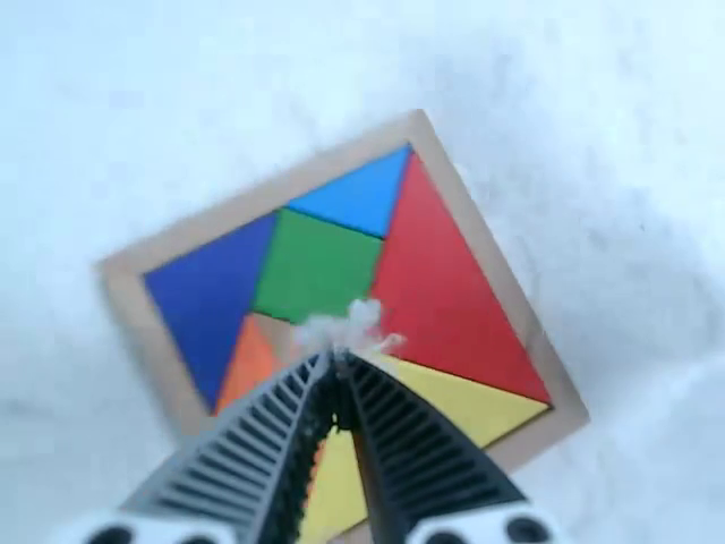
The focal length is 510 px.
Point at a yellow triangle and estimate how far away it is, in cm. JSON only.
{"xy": [487, 413], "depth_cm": 16.8}
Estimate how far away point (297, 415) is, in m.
0.11
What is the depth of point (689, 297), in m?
0.17
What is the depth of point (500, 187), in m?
0.17
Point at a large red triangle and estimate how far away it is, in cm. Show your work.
Pixel: (432, 288)
Endpoints: (384, 330), (484, 275)
Size in the image = sqrt((484 - 384)^2 + (330 - 275)^2) = 114 px
Real size: about 3.7 cm
Depth = focal length * real size / size in the image = 510 * 3.7 / 114 = 16.6 cm
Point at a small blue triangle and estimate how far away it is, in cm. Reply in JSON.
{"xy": [356, 201], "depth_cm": 16.4}
